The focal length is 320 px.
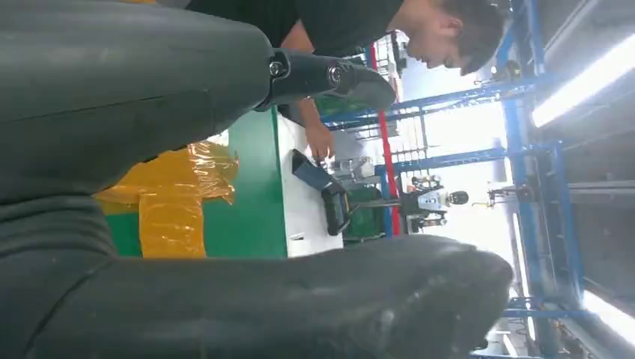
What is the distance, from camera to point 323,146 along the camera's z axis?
1034 mm

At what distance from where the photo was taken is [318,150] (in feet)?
3.40
